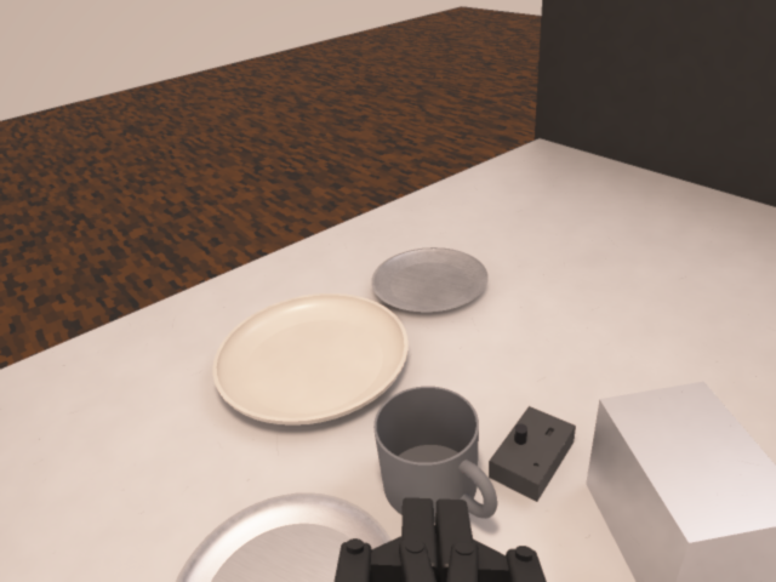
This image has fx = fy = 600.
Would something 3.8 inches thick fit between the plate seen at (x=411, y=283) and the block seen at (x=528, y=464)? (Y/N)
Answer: Y
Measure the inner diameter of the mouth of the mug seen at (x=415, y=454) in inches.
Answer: 3.0
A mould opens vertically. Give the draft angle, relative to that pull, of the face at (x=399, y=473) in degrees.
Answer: 1
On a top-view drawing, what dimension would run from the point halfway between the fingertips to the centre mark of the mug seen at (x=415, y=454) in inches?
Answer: 8.3
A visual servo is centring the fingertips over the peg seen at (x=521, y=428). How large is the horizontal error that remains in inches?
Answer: 9.6
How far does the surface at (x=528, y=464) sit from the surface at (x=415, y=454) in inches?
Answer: 3.8
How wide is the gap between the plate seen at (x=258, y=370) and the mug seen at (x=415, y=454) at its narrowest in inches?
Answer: 2.0
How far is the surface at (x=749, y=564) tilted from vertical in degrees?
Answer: 0
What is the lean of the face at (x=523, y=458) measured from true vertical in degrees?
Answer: 90
